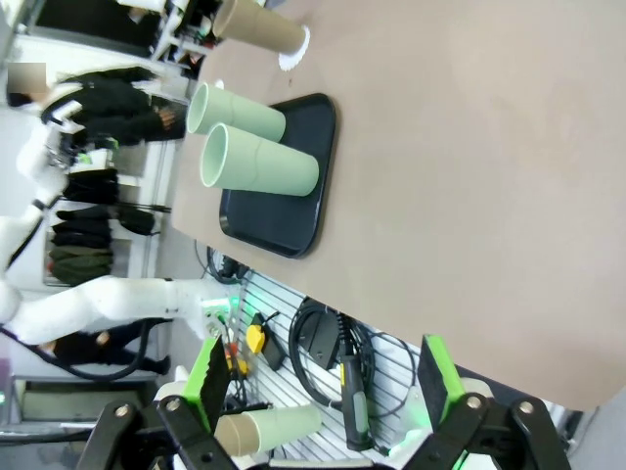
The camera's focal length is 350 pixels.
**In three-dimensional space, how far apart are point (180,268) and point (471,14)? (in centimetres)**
Roughly 367.8 centimetres.

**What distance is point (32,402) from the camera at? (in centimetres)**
365.6 centimetres or so.

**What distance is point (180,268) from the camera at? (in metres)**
About 3.595 metres from the camera.

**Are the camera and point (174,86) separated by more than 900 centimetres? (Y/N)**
N

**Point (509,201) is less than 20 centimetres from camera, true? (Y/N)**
N

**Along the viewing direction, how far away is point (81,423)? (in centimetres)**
About 385.2 centimetres from the camera.

